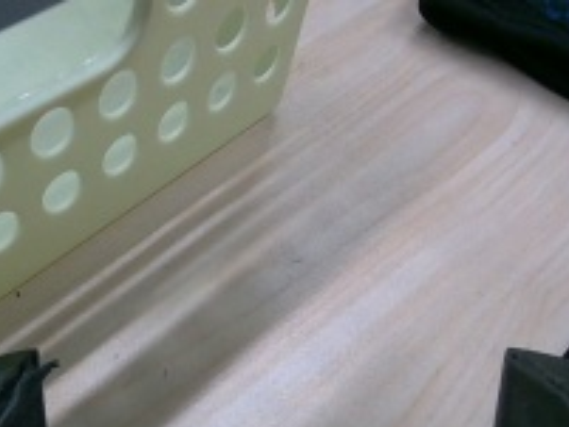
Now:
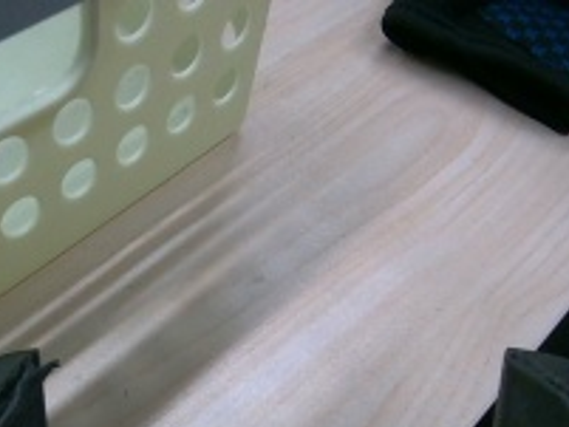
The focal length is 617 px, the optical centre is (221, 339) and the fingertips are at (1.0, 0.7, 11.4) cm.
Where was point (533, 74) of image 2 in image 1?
out of view
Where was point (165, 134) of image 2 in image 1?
[205, 111]
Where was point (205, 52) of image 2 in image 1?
[249, 26]
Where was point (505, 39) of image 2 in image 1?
[546, 20]
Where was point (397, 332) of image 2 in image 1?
[438, 315]
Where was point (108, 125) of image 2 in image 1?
[152, 100]
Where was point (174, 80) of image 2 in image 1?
[217, 55]
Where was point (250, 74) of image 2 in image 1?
[290, 52]
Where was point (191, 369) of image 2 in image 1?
[230, 349]
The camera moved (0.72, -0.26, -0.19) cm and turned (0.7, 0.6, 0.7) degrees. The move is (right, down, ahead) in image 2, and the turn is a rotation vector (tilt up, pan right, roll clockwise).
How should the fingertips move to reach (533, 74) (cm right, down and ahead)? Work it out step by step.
Same point in image 1: out of view, so can't triangulate
Depth ≈ 18.0 cm
Right of the camera = (x - centre x) · depth / focal length = (533 - 221) · 18.0 / 617 = 9.1 cm
Down from the camera = (y - centre y) · depth / focal length = (74 - 339) · 18.0 / 617 = -7.7 cm
Offset = (right, down, depth) - fingertips = (9.1, -7.7, 18.0) - (1.0, 0.7, 11.4) = (8.1, -8.4, 6.6) cm
If I closed now, would that point be between the fingertips? no
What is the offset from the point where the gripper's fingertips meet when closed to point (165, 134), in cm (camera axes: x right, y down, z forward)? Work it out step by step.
Same point in image 1: (205, 111)
Lens distortion: small
With the camera's turn undone = (205, 111) rotated by (-0.7, -0.6, -0.7) degrees = (196, 120)
Shift in x = 196 - 165 = 31 px
Pixels from centre = 196 - 221 = -25 px
Depth = (focal length · move right - pixels from centre · move ahead) / shift = (617 · 0.72 - (-25) · (-0.19)) / 31 = (444.24 - 4.75) / 31 = 439.49 / 31 = 14.2 cm
Right of the camera = (x - centre x) · depth / focal length = (165 - 221) · 14.2 / 617 = -1.3 cm
Down from the camera = (y - centre y) · depth / focal length = (134 - 339) · 14.2 / 617 = -4.7 cm
Offset = (right, down, depth) - fingertips = (-1.3, -4.7, 14.2) - (1.0, 0.7, 11.4) = (-2.3, -5.4, 2.8) cm
If I closed now, would that point be between the fingertips? no
